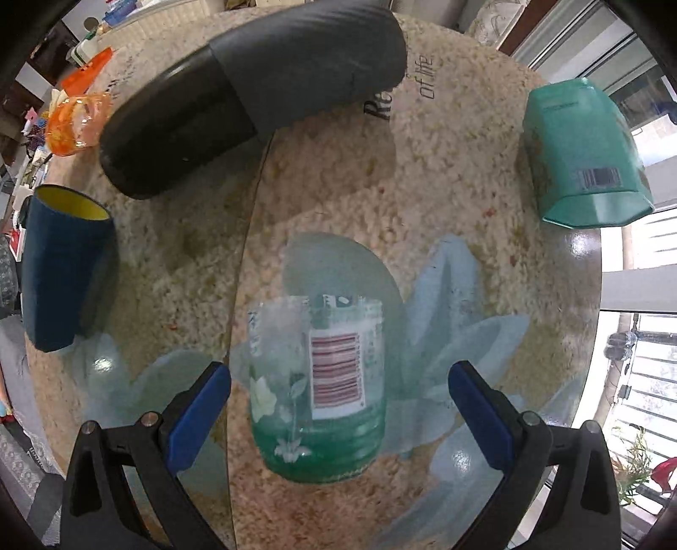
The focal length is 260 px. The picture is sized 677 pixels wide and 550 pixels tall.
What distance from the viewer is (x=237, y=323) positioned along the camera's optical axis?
0.145 m

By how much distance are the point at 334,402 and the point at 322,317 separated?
0.032m

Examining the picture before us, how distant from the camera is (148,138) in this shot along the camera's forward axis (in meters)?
0.085

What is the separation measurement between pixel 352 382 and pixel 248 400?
90 mm

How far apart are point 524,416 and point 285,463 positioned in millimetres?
91

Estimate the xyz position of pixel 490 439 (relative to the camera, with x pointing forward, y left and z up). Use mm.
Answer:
(68, -52, -52)

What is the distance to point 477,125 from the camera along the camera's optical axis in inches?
6.19

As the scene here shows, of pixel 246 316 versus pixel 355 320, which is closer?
pixel 355 320

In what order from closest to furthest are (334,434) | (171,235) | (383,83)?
(334,434) < (383,83) < (171,235)

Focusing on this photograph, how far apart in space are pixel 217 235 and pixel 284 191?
49 mm

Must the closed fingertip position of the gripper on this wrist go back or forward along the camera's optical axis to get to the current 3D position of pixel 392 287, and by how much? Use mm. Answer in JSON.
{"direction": "forward", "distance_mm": 22}

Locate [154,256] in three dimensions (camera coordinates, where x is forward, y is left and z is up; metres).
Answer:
(0.142, 0.126, 0.021)

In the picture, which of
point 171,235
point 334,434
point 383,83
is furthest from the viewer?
point 171,235

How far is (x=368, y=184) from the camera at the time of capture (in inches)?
5.94

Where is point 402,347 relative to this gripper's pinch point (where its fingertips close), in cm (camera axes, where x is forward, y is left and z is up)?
(2.2, -3.6, 0.0)

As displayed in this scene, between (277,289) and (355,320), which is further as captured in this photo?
(277,289)

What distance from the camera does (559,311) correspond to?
161 mm

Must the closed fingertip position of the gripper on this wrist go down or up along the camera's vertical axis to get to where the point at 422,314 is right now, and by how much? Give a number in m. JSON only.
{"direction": "up", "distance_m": 0.021}

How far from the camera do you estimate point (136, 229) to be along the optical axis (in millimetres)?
141

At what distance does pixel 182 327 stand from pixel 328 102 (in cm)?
16.2

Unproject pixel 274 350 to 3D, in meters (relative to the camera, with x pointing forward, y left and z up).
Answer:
(0.090, 0.024, -0.022)

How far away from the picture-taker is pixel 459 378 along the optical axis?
0.100 metres

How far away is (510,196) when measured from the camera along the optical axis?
158 millimetres

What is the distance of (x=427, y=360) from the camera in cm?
15.2

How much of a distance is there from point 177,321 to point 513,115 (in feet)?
1.057

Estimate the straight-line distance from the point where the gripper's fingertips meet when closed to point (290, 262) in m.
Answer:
0.062

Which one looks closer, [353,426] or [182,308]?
[353,426]
